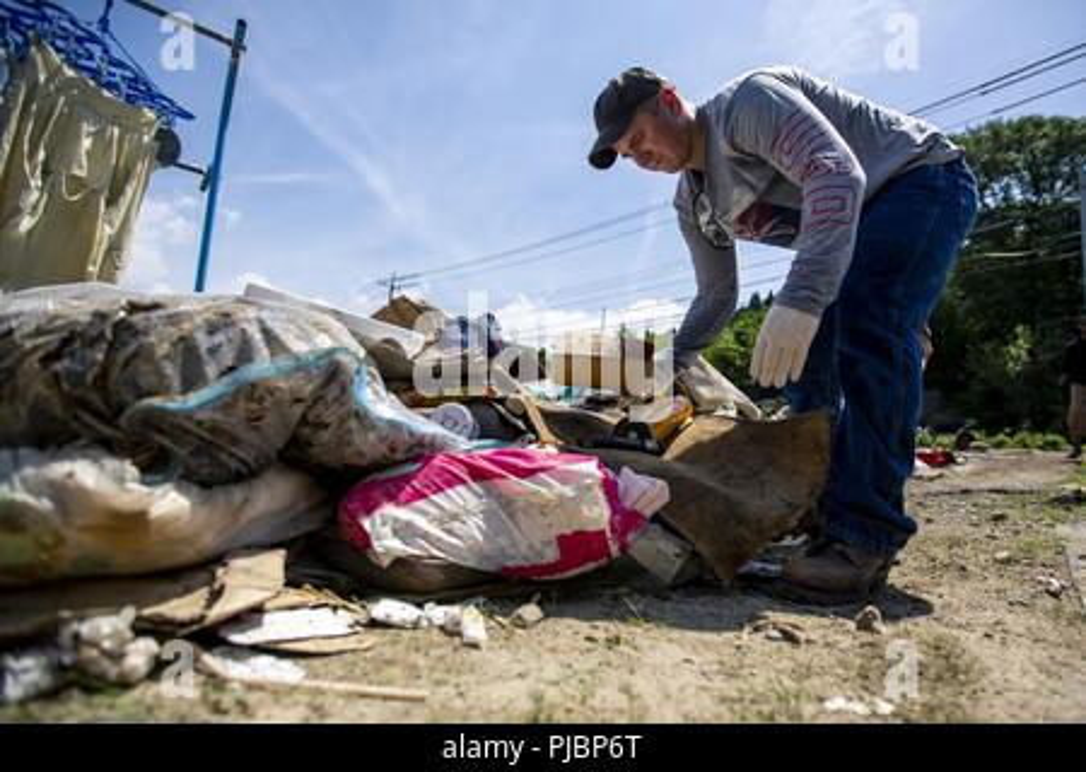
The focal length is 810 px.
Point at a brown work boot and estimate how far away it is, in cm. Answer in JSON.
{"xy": [833, 575], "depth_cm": 173.0}
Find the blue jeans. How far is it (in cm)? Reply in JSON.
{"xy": [882, 351], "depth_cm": 178.0}
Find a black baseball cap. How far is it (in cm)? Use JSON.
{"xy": [621, 109], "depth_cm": 196.6}
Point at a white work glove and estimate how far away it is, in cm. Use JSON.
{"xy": [783, 346], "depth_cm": 173.8}
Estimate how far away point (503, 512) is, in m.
1.570
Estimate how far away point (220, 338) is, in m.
1.466
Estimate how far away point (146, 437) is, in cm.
134.5
